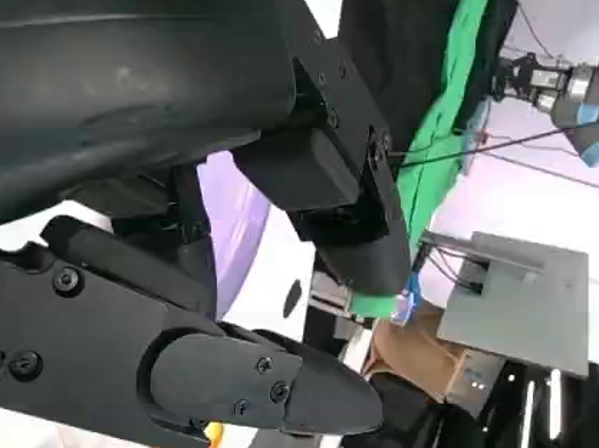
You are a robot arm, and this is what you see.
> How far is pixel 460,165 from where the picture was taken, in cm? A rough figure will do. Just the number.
167
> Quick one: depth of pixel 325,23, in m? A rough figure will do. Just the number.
0.58
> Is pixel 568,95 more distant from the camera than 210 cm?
Nope
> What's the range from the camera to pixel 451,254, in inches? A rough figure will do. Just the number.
65
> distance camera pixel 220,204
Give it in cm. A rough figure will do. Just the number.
45
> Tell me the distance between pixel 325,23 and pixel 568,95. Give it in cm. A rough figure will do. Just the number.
83
